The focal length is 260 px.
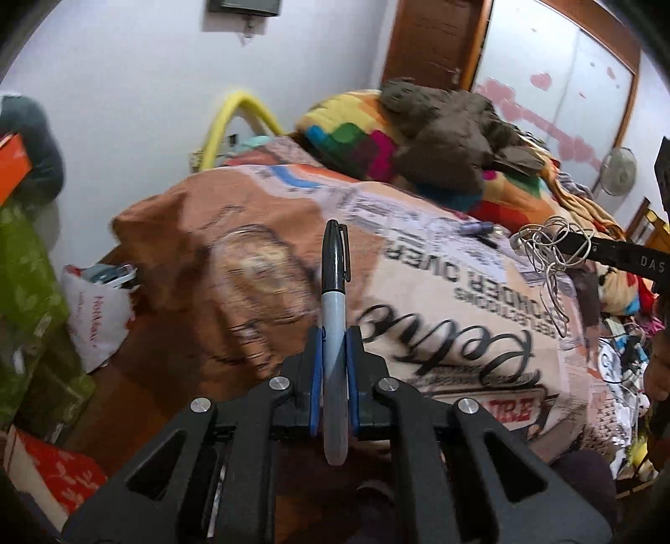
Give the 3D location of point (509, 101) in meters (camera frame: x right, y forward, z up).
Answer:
(1.395, 1.364, 1.360)

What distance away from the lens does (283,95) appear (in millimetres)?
1275

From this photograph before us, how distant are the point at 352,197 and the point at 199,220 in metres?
0.27

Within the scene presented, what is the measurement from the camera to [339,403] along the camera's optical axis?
10.3 centimetres

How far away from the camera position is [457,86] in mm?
1922

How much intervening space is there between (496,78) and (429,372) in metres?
2.27

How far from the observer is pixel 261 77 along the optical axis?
1.04 metres

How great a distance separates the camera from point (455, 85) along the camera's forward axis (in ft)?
6.30

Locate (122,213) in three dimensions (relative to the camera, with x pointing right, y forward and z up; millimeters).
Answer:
(-365, 317, 97)

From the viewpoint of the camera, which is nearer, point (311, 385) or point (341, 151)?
point (311, 385)

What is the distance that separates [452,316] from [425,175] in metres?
0.34

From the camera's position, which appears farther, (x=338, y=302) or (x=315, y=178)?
(x=315, y=178)

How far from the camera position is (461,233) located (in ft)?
1.40

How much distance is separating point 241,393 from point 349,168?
1.992 feet

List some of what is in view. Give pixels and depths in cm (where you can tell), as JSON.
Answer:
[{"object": "black cap", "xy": [335, 285], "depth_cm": 12.9}, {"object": "bed", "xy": [440, 318], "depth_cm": 29.6}, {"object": "white plastic bag", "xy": [94, 318]}]

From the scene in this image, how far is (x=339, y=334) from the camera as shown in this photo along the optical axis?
11.6 centimetres

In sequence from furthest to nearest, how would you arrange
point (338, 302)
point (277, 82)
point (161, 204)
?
1. point (277, 82)
2. point (161, 204)
3. point (338, 302)

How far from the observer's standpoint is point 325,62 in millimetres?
1423
